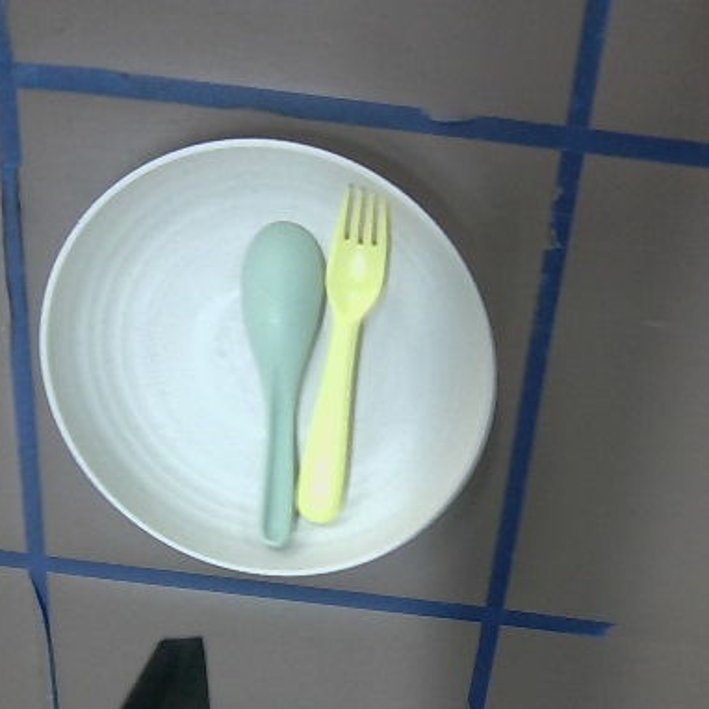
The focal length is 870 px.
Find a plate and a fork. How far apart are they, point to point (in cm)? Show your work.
Plate: at (154, 398), depth ≈ 40.5 cm
Fork: at (357, 264), depth ≈ 37.1 cm
Gap across the image ≈ 11.1 cm
Depth gap = 40.5 - 37.1 = 3.4 cm
Straight-line distance = √(gap across the image² + depth gap²) = √(11.1² + 3.4²) = 11.6 cm
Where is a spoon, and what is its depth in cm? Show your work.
Pixel: (283, 260)
Opposite edges: (283, 221), (283, 544)
Size in the image = 544 - 221 = 323 px
Physical size ≈ 14.9 cm
Depth = focal length · physical size / size in the image = 870 · 14.9 / 323 = 40.1 cm
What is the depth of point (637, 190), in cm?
36.8
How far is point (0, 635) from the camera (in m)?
0.468
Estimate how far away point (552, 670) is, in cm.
46.7
